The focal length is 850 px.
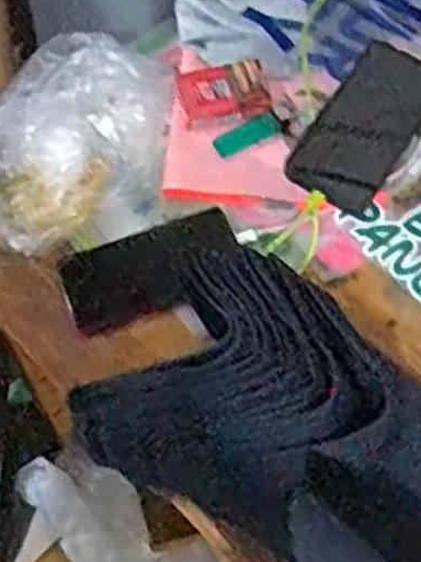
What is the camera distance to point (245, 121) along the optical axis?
80.5cm

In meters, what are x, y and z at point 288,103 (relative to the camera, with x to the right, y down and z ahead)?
(0.075, -0.170, 0.810)

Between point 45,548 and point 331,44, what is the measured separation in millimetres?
844

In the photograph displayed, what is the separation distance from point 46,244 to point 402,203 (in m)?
0.325

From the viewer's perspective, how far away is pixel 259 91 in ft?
2.649

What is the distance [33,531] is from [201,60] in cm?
77.2

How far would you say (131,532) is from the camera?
4.078 ft

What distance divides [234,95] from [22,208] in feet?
0.753

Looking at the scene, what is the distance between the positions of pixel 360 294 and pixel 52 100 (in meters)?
0.304

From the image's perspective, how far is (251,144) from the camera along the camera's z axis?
805mm

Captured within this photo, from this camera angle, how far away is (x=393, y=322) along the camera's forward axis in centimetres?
71.5

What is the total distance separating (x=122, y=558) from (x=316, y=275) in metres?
0.695

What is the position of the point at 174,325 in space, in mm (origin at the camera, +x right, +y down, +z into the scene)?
(-30, 37, 712)

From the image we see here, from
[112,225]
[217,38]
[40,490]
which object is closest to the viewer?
[112,225]

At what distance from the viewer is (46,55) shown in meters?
0.752

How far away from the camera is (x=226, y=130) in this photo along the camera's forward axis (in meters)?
0.802

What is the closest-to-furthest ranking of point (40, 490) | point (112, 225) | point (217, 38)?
point (112, 225)
point (217, 38)
point (40, 490)

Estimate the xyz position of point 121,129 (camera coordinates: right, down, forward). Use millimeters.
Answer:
(-82, -140, 777)

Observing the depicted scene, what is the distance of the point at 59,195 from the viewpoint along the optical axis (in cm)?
73.3

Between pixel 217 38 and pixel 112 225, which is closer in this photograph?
pixel 112 225

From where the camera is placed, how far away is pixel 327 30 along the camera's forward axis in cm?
84.0

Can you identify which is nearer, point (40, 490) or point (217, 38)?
point (217, 38)

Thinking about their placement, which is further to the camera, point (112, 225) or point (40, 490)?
point (40, 490)
